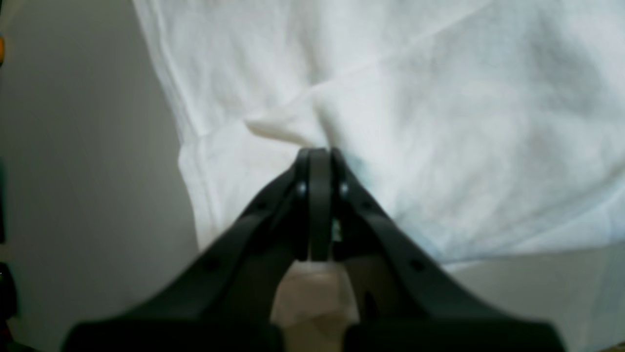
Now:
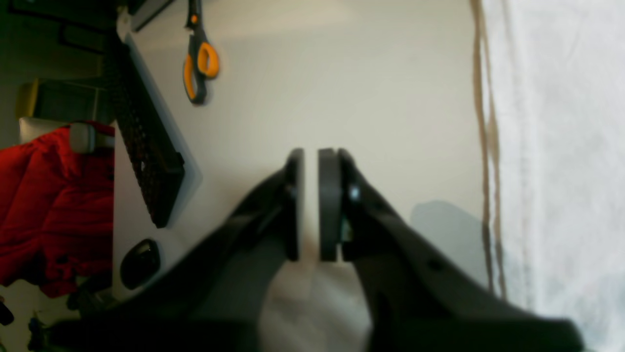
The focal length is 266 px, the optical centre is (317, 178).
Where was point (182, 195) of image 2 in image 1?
out of view
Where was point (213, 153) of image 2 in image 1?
out of view
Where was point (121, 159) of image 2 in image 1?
out of view
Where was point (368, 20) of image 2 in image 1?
out of view
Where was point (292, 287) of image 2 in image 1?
[76, 232]
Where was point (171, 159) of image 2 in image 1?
out of view
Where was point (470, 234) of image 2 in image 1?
[144, 77]
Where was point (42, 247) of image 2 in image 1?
out of view
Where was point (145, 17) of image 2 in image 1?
out of view
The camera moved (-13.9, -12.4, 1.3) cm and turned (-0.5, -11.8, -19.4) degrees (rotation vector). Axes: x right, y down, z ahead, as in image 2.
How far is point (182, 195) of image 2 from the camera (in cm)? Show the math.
In image 1: out of view, so can't triangulate
Depth ~ 39.3 cm
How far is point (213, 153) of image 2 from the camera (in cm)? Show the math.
In image 1: out of view, so can't triangulate
Depth ~ 34.5 cm
